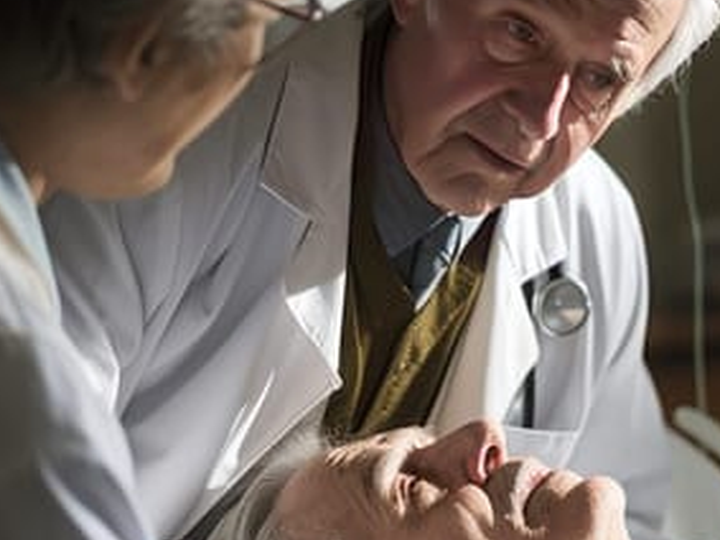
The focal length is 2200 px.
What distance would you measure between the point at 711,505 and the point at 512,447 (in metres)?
0.36

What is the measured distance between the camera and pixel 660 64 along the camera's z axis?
6.57ft

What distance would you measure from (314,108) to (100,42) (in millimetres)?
876

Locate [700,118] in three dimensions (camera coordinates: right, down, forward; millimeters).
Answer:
(595, -264, 3811)

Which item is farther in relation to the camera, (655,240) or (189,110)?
(655,240)

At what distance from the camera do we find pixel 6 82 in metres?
1.20

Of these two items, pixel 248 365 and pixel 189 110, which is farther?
pixel 248 365

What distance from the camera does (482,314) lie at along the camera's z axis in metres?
2.12

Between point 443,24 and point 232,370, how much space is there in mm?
379

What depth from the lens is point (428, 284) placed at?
210 cm

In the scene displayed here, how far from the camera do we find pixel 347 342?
208 centimetres

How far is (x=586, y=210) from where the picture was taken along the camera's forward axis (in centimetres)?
226

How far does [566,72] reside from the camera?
187 cm

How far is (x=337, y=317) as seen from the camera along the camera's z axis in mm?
2025

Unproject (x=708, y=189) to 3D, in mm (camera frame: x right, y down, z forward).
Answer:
(614, -141, 3849)

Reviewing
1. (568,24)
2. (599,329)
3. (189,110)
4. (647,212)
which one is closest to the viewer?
(189,110)

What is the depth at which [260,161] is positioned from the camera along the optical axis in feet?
6.63

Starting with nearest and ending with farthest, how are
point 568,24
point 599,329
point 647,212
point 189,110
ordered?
point 189,110 < point 568,24 < point 599,329 < point 647,212

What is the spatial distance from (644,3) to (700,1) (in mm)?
117

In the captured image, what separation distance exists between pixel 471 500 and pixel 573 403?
424mm

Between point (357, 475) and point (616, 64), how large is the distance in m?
0.42

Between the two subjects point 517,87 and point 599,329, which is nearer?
point 517,87

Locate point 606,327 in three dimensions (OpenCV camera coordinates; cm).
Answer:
(26, 6, 229)
